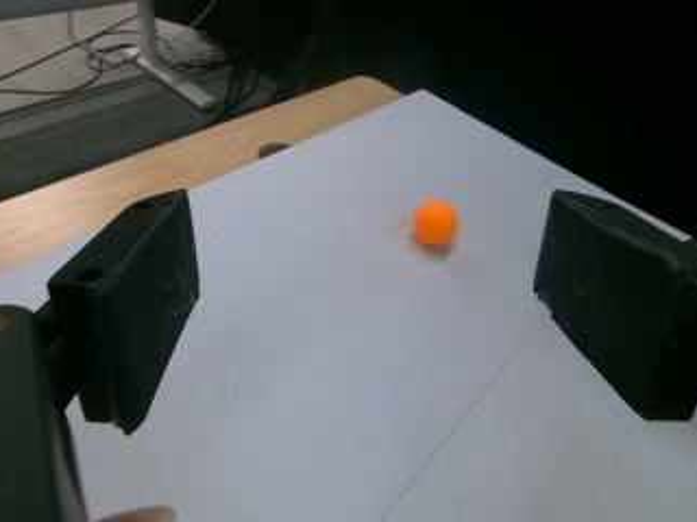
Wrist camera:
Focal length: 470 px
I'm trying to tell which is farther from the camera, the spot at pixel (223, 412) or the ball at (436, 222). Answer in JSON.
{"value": "ball at (436, 222)"}
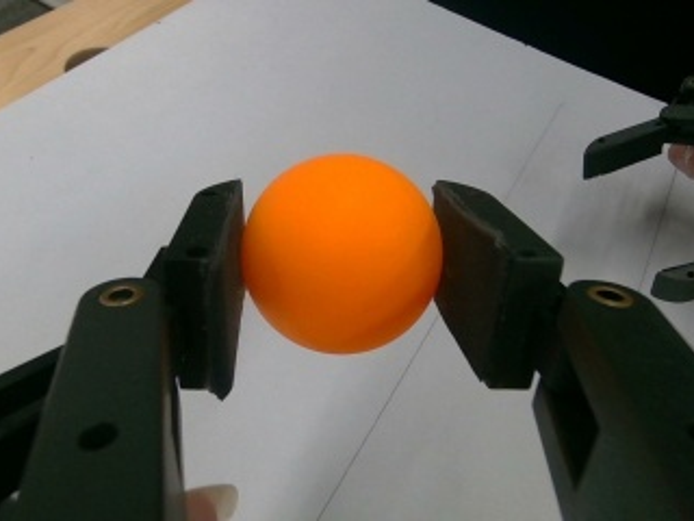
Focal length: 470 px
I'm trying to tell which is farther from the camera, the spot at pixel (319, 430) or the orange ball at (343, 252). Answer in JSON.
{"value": "spot at pixel (319, 430)"}
